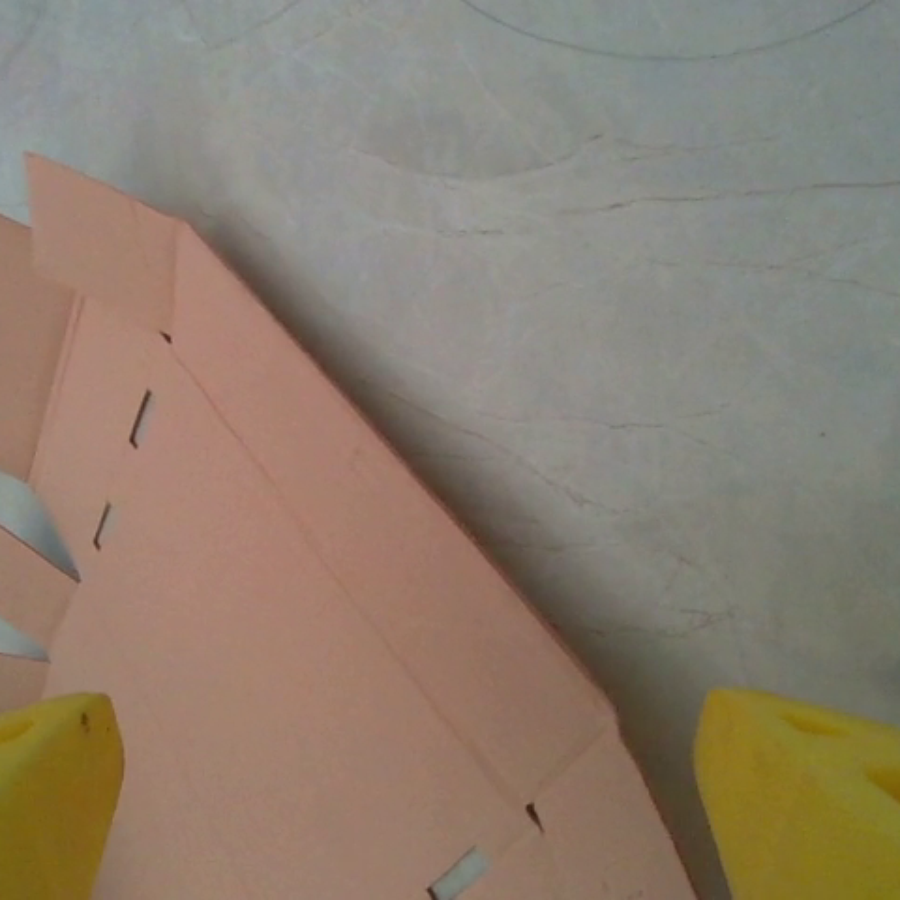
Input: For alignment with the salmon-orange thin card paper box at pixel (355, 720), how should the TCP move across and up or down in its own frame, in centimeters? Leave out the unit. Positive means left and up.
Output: +1.1, -5.6
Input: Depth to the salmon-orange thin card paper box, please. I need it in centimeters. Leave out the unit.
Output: 16.7
